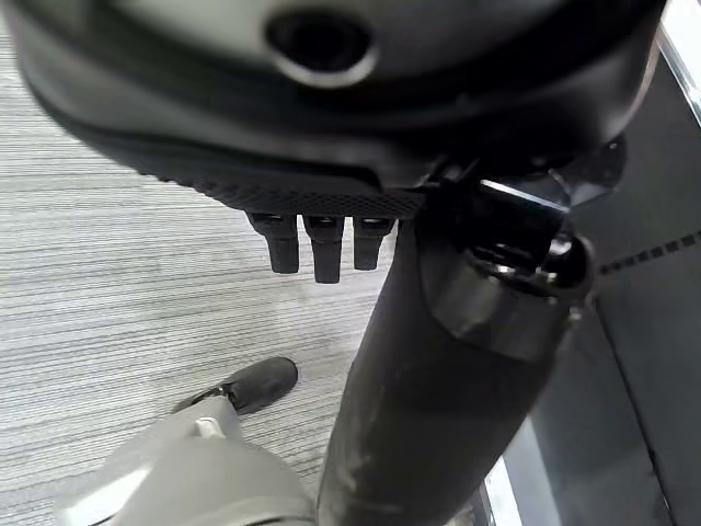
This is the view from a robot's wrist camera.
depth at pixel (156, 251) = 52.8 centimetres.
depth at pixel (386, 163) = 5.8 centimetres.
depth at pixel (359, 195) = 6.8 centimetres.
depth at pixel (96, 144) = 5.6 centimetres.
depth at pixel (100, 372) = 46.9 centimetres.
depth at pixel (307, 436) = 52.1 centimetres.
